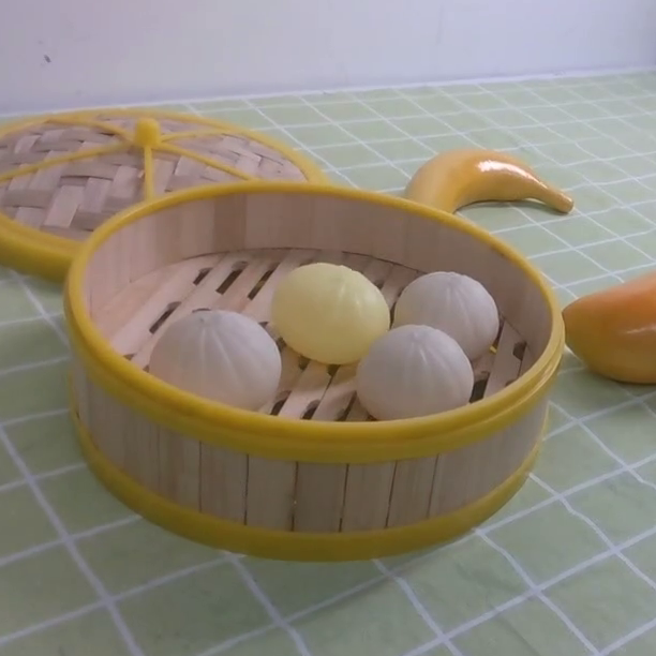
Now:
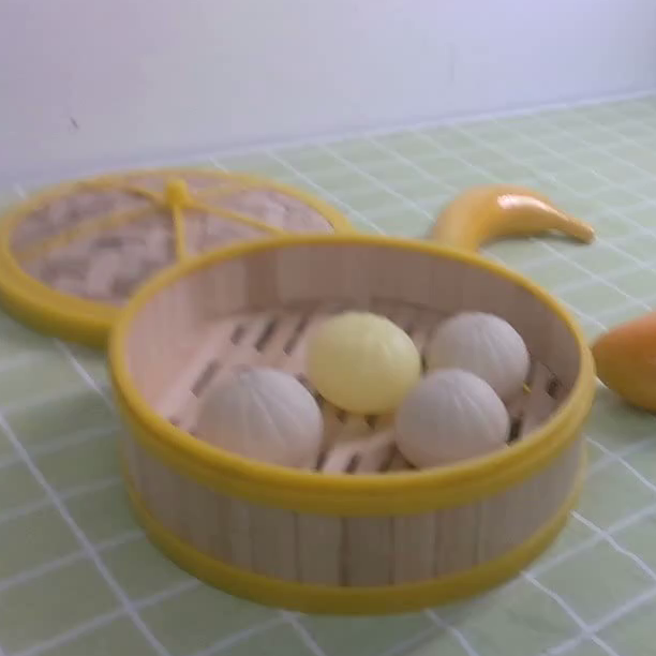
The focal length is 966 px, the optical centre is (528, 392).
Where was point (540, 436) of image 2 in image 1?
[504, 397]
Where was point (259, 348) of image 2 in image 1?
[222, 292]
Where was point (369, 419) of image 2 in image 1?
[331, 369]
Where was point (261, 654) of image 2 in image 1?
[201, 593]
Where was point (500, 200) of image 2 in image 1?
[479, 165]
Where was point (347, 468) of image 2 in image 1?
[304, 415]
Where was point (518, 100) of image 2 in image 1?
[503, 67]
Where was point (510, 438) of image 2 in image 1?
[473, 397]
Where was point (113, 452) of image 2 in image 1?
[63, 386]
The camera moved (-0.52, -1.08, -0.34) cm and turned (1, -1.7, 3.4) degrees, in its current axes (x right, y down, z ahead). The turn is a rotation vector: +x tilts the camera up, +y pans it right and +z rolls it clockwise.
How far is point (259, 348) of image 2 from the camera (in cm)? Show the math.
Match in image 1: (222, 292)
Lens distortion: small
With the camera's turn undone = (222, 292) rotated by (-1, 1.7, -3.4) degrees = (249, 327)
Parallax in y = 327 − 348 = -21 px
Pixels from centre = 327 − 392 = -65 px
Depth = (focal length × move down − pixels from centre × move ahead) ÷ parallax = (966 × (-1.08) − (-65) × (-0.34)) ÷ (-21) = (-1043.28 − 22.1) ÷ (-21) = -1065.38 ÷ (-21) = 50.7 cm
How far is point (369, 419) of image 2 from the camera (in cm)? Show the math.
Match in image 1: (331, 369)
Lens distortion: small
With the camera's turn undone = (331, 369) rotated by (-1, 1.7, -3.4) degrees = (360, 397)
Parallax in y = 397 − 419 = -22 px
Pixels from centre = 397 − 392 = 5 px
Depth = (focal length × move down − pixels from centre × move ahead) ÷ parallax = (966 × (-1.08) − 5 × (-0.34)) ÷ (-22) = (-1043.28 − (-1.7)) ÷ (-22) = -1041.58 ÷ (-22) = 47.3 cm
